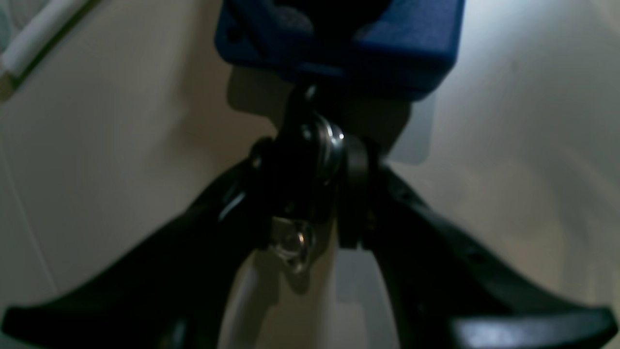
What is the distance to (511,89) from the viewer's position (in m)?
0.131

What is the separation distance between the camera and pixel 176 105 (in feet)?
0.424

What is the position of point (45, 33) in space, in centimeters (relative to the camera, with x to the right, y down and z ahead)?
(-14.2, -7.6, 13.5)

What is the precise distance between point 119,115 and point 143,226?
5.6 centimetres

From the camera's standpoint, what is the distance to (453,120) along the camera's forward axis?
0.421 feet

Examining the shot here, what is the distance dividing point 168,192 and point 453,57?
132mm

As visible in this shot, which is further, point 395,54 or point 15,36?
point 15,36

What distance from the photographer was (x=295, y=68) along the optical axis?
0.110 metres

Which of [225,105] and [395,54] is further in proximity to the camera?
[225,105]

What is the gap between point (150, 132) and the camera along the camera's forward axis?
0.417 ft

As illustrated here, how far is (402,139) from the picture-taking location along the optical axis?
127 millimetres

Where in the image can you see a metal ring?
(292,243)

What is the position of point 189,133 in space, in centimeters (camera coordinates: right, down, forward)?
(-6.1, -2.1, 12.7)

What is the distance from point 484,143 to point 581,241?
0.062m

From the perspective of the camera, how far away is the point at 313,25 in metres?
0.097

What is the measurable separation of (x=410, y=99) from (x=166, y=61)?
122mm

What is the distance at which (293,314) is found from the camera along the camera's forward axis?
115mm
